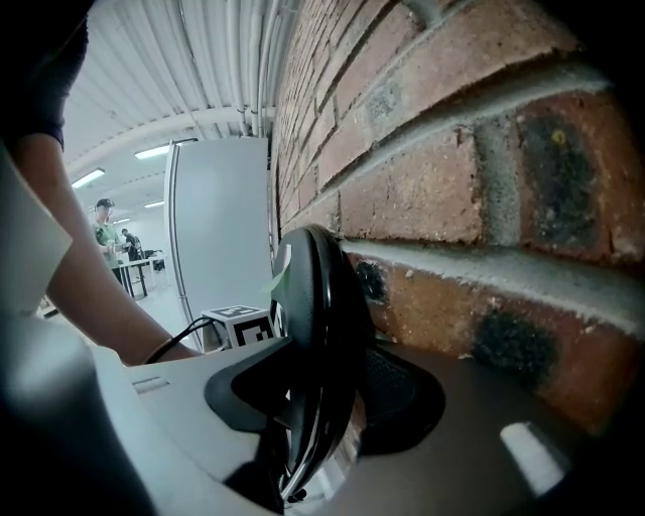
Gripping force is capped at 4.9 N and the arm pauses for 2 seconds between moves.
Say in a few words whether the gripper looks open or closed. It looks closed.
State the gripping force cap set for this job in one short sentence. The gripping force is capped at 4.9 N.
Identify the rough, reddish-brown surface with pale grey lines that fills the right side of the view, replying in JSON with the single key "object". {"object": "brick wall"}
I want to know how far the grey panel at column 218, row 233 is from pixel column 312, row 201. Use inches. 26.3 inches
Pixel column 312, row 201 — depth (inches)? 8.5 inches
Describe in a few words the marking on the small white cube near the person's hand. A black, blocky square marker
